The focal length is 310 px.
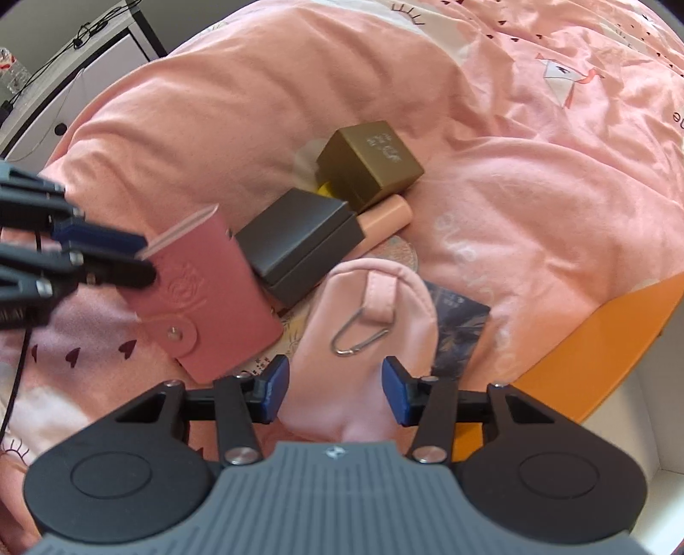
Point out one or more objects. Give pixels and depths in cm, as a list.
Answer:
- holder (201,295): 16.7 cm
- dark card (458,329): 20.6 cm
- gold box (370,160): 21.2 cm
- dark grey box (299,243): 19.4 cm
- soft pink pouch (368,342): 16.0 cm
- pink tube (385,218): 24.1 cm

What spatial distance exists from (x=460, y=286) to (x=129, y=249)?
218 mm

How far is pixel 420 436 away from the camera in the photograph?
0.064 m

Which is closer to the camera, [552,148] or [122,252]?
[122,252]

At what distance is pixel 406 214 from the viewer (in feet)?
0.800

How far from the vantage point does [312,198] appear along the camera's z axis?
223 millimetres

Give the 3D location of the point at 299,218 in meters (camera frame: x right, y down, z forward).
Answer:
(-0.026, -0.045, 0.212)

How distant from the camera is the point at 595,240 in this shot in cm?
20.0

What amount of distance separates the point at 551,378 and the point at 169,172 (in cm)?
30.6

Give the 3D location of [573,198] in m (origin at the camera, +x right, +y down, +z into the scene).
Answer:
(0.199, -0.074, 0.209)

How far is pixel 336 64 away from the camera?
0.217 m

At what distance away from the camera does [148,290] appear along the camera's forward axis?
0.151 metres

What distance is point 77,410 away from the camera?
14.4 centimetres

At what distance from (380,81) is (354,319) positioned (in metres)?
0.213

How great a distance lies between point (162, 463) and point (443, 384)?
8.0 cm

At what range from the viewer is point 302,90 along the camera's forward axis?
21.4 cm

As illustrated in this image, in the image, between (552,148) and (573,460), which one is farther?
(552,148)

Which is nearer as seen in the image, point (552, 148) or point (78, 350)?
point (78, 350)
